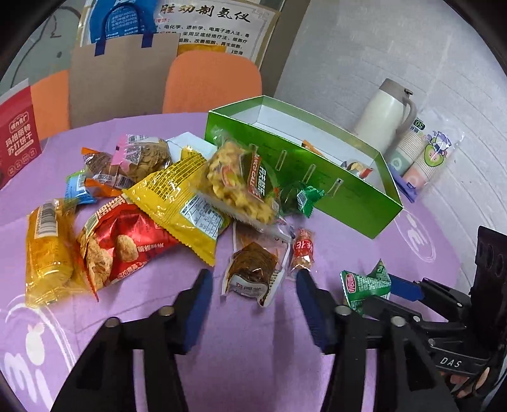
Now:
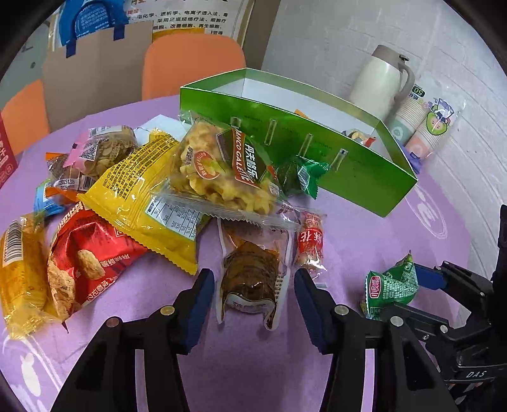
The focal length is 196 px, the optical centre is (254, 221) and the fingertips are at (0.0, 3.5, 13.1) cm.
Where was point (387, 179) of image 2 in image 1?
[376, 206]
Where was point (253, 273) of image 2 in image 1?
[255, 263]
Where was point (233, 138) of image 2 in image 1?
[251, 160]
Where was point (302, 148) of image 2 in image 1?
[306, 175]
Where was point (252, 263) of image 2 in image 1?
[255, 255]
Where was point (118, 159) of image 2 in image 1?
[155, 166]
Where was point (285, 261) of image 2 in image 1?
[282, 264]
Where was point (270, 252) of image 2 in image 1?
[270, 254]
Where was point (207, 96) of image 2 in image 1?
[230, 123]
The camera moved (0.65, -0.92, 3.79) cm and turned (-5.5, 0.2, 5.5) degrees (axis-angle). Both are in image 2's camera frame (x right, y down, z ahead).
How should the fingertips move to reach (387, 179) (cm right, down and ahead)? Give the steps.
Same point in image 1: (376, 206)
Lens distortion: too large to triangulate
Depth by eye ≈ 16.6 cm
Right of the camera ≈ 13.9 cm
Down from the camera ≈ -4.4 cm
From the fingertips = (right, down, depth) − fingertips = (13.9, -4.4, 16.6) − (0.0, 3.5, 13.1) = (13.9, -7.9, 3.5) cm
Between the fingers? no
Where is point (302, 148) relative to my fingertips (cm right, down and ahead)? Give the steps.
Same point in image 1: (306, 175)
Lens distortion: small
Without the rotation = (306, 175) rotated by (5.5, -0.2, -5.5) degrees = (301, 150)
Shift in y = 150 − 148 = 2 px, too small to triangulate
Depth by eye ≈ 17.9 cm
Right of the camera ≈ 4.7 cm
Down from the camera ≈ -7.1 cm
From the fingertips = (right, down, depth) − fingertips = (4.7, -7.1, 17.9) − (0.0, 3.5, 13.1) = (4.7, -10.6, 4.8) cm
Between the fingers? no
